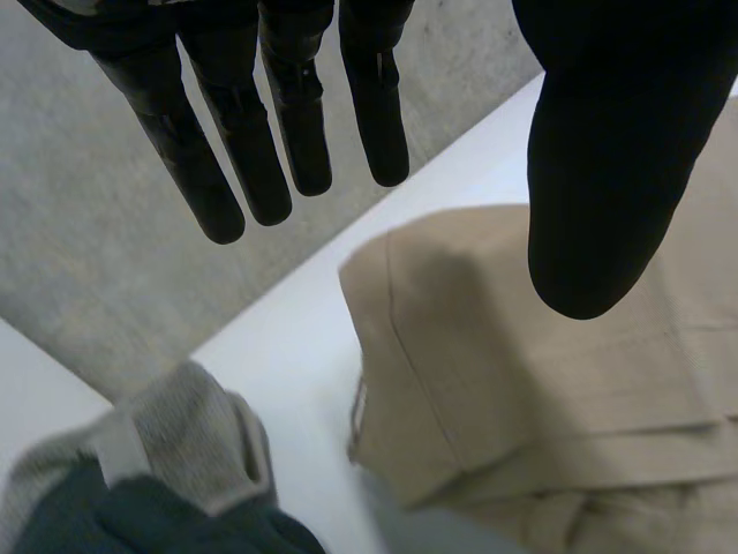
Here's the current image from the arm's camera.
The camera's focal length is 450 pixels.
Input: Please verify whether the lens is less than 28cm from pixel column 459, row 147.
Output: No
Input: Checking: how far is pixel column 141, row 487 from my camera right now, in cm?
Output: 19.1cm
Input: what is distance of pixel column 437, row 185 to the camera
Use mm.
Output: 578mm
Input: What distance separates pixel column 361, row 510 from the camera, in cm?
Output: 25.2cm
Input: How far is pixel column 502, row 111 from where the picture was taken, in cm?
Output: 65.7cm
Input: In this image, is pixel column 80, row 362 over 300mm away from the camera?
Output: Yes
